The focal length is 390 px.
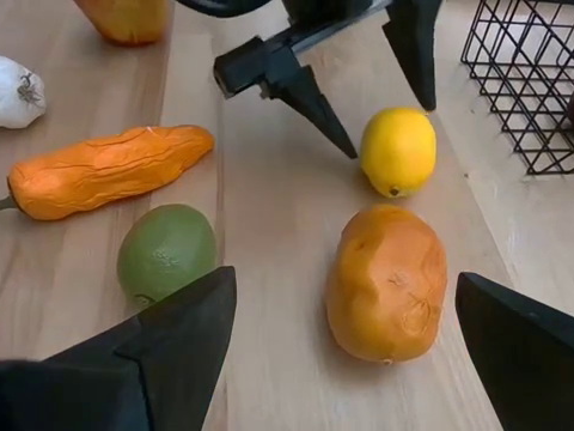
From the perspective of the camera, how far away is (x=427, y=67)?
10.23 inches

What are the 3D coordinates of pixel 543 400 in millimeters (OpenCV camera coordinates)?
(48, 35, 69)

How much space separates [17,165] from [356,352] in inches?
8.40

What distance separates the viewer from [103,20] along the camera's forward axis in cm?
31.8

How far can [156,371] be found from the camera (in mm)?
63

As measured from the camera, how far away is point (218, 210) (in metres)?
0.26

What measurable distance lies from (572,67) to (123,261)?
19.27 inches

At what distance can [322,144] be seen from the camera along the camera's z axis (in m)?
0.30

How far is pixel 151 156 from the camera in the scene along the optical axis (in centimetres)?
24.9

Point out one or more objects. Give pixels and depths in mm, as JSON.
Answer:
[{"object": "carrot", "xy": [109, 171], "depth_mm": 238}]

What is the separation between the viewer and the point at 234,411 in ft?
0.63

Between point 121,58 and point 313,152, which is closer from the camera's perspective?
point 313,152

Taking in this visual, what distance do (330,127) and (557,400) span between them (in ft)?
0.70

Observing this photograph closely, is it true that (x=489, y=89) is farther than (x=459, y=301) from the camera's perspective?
Yes

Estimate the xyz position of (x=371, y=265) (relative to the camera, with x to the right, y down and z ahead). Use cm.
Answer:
(4.1, 2.4, 18.3)

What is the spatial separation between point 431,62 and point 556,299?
7.11 inches

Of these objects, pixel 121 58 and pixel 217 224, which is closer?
pixel 217 224

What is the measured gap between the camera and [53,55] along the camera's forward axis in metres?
0.33
